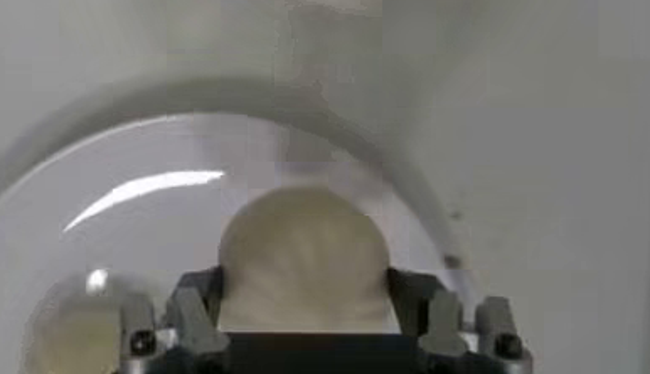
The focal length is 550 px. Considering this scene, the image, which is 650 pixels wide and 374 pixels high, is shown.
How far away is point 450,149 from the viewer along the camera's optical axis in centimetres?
36.1

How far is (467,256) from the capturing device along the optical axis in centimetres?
37.0

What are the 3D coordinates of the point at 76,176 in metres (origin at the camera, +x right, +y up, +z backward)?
(-0.135, 0.006, -0.288)

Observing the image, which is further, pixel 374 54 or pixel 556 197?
pixel 556 197

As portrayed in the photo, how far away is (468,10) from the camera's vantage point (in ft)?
1.168

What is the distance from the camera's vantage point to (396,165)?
353 mm

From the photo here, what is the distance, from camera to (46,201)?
0.286 meters

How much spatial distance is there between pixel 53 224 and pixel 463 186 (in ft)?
0.820

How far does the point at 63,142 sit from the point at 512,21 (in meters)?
0.291

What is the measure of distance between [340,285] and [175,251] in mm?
134

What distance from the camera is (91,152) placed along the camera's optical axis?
0.939 feet

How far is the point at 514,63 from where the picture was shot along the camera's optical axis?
14.44 inches

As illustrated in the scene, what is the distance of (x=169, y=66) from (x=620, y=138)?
0.304 metres

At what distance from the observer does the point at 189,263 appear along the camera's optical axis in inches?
12.65

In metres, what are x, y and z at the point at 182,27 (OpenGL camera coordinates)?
(-0.084, 0.094, -0.315)

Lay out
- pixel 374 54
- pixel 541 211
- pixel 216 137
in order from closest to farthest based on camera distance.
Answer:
pixel 216 137
pixel 374 54
pixel 541 211

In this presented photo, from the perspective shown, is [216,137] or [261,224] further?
[216,137]

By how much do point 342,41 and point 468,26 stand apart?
0.278ft

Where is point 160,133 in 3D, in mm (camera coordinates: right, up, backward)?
(-90, 29, -295)

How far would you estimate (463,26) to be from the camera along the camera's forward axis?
356 millimetres

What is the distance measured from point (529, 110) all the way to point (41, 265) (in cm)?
31.6

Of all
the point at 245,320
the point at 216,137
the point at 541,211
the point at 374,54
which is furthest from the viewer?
the point at 541,211

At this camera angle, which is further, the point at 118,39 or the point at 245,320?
the point at 118,39
